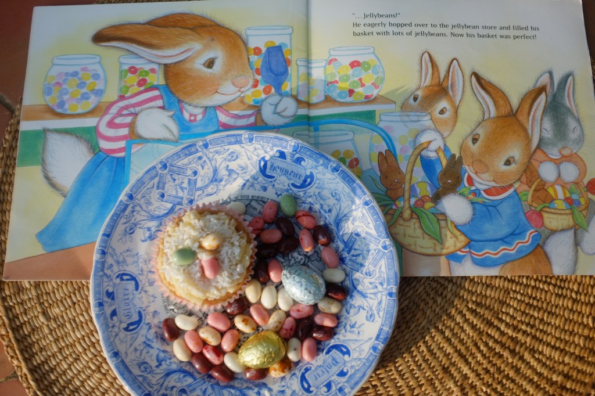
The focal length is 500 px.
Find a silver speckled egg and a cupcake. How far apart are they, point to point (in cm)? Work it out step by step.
Silver speckled egg: at (303, 284), depth ≈ 36.0 cm
Cupcake: at (204, 257), depth ≈ 34.6 cm
Gap across the image ≈ 7.1 cm
Depth gap = 36.0 - 34.6 = 1.4 cm
Distance = √(gap across the image² + depth gap²) = √(7.1² + 1.4²) = 7.2 cm
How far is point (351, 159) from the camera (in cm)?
41.9
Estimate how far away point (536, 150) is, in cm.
42.2
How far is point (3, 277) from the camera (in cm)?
39.6
